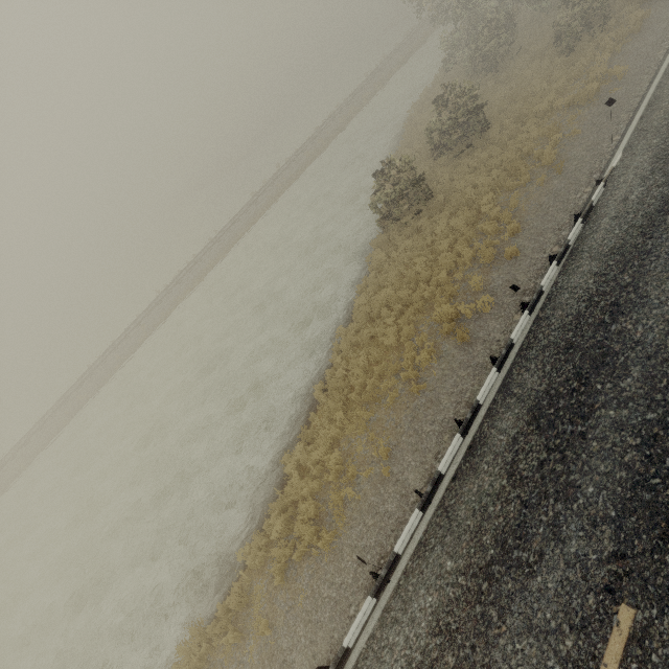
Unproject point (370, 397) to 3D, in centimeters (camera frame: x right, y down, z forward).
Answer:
(118, 206, 1092)

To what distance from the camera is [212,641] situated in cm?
952

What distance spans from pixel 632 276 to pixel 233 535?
47.7 feet

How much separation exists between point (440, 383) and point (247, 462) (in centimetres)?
842

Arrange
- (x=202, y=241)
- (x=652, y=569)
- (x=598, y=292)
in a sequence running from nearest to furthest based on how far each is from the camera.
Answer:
(x=652, y=569), (x=598, y=292), (x=202, y=241)

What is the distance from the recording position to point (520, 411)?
8.42 metres

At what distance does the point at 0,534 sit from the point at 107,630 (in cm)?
1833

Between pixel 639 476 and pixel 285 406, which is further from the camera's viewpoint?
pixel 285 406

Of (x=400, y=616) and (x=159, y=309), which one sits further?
(x=159, y=309)

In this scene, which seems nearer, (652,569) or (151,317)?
(652,569)

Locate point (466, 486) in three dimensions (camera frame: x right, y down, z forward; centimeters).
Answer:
(319, 367, 807)

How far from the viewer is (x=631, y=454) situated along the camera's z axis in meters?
6.70

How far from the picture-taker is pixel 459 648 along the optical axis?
6383mm

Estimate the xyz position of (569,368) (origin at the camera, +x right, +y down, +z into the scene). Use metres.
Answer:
(5.88, 0.85, 8.38)

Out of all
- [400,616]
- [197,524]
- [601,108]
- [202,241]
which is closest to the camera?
[400,616]

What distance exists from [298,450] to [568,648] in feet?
26.5

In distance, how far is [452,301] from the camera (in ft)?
39.7

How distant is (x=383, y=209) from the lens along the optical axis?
16422mm

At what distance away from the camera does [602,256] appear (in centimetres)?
977
